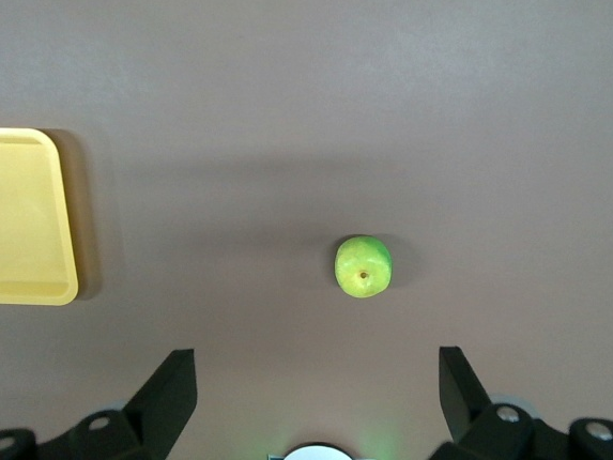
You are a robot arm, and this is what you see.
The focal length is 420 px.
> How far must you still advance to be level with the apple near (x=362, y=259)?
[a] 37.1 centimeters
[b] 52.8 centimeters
[a] 37.1 centimeters
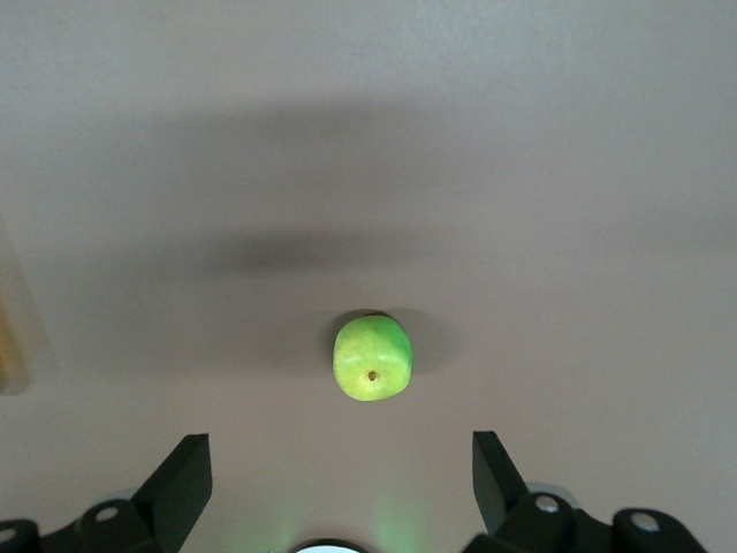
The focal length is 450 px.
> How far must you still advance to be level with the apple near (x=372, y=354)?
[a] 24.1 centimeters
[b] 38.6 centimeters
[a] 24.1 centimeters
